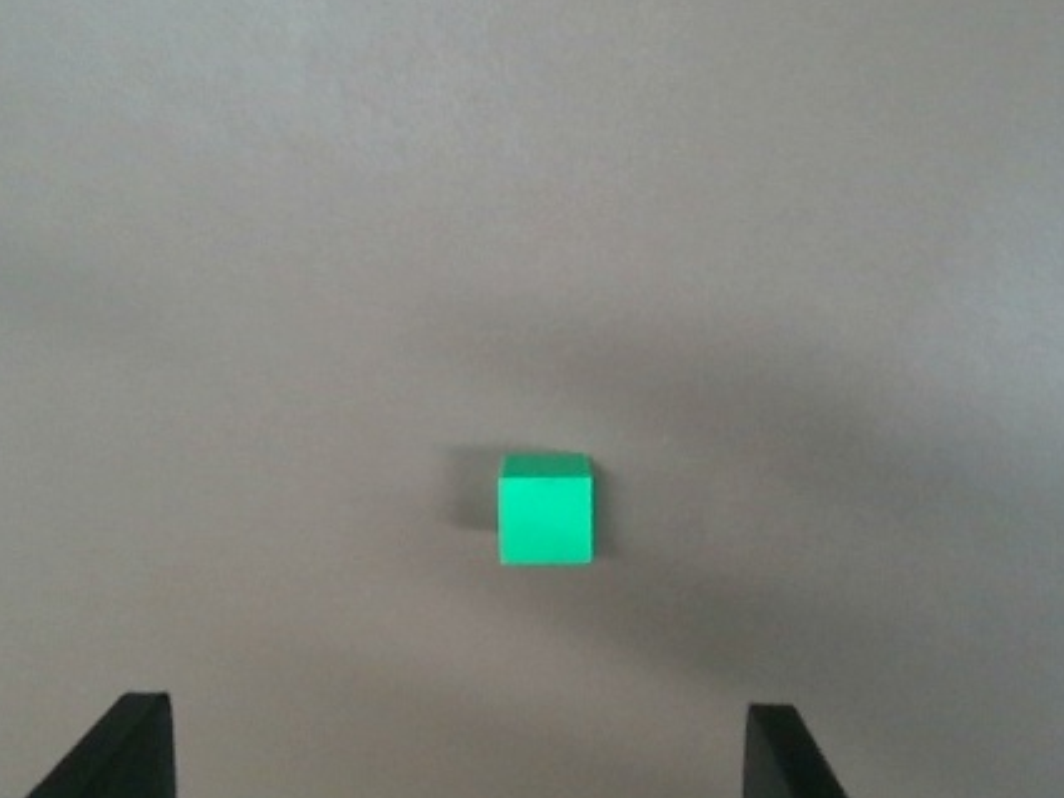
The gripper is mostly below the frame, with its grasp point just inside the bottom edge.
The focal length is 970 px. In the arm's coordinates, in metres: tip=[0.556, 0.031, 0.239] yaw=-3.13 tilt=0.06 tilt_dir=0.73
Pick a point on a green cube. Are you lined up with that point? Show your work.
Green cube: at (544, 491)
Going straight down, the gripper lands at: (516, 494)
Gap right in the picture ~ 0.010 m
Gap up in the picture ~ 0.001 m
Picture right, in the arm's axes = (cos(yaw), sin(yaw)) = (cos(-3.13), sin(-3.13)) = (-1.000, -0.012)
Picture up, in the arm's axes = (-sin(yaw), cos(yaw)) = (0.012, -1.000)
Move = gap right * picture right + gap up * picture up = 0.010 * (-1.000, -0.012) + 0.001 * (0.012, -1.000) = (-0.010, -0.001) m
Goal = tip + move = (0.556, 0.031) + (-0.010, -0.001) = (0.546, 0.030) m
Length of the move = sqrt((-0.010)**2 + (-0.001)**2) = 0.010 m
Lined up (within 0.02 m)? 0.010 < 0.02, so yes
